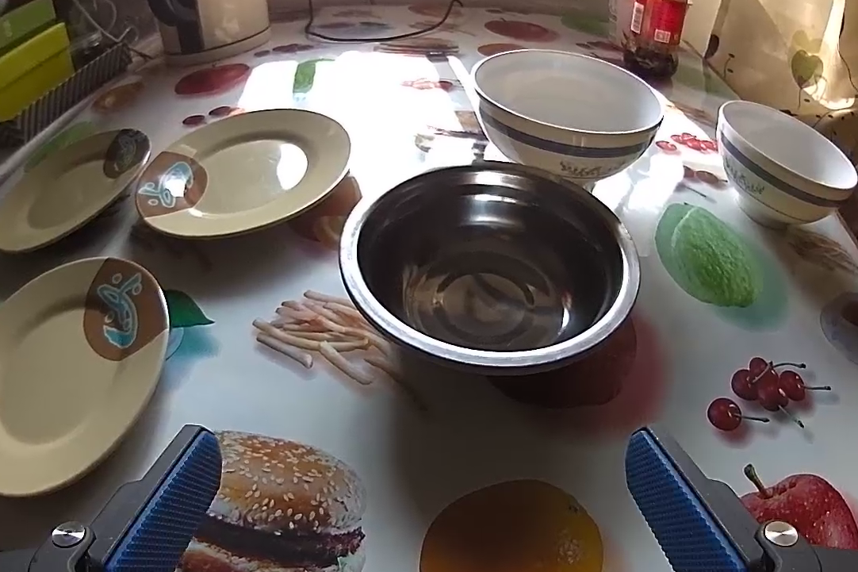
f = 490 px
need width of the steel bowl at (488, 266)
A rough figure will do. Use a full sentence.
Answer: The true width of the steel bowl at (488, 266) is 0.13 metres.
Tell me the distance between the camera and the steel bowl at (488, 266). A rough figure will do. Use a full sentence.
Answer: From the viewpoint of this photo, the steel bowl at (488, 266) is 0.24 metres away.
